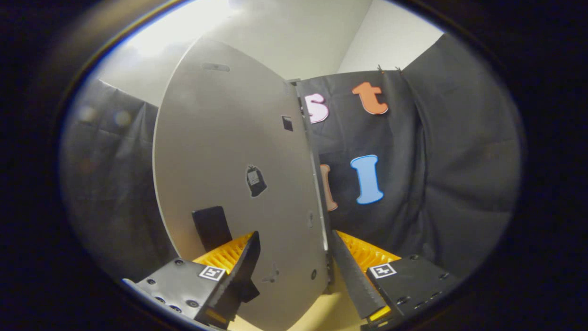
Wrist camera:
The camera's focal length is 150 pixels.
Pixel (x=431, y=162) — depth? about 610 millimetres
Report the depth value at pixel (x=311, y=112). about 900 millimetres
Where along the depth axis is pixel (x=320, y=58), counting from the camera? about 1741 millimetres
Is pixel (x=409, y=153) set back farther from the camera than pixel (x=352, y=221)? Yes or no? no
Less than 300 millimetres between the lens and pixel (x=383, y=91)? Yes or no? no
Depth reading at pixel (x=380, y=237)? about 737 millimetres
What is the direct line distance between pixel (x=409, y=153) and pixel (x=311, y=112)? about 638 millimetres
